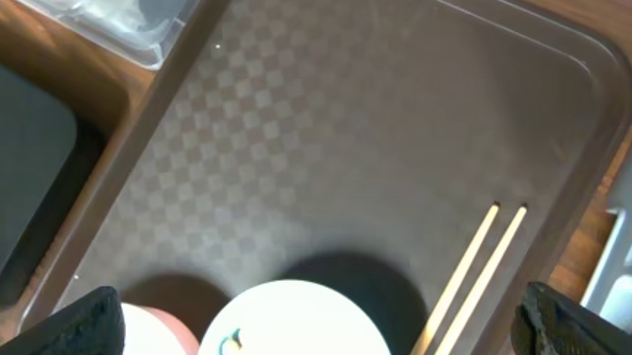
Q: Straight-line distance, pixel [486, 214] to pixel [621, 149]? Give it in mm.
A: 91 mm.
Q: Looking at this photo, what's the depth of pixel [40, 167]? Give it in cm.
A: 38.2 cm.
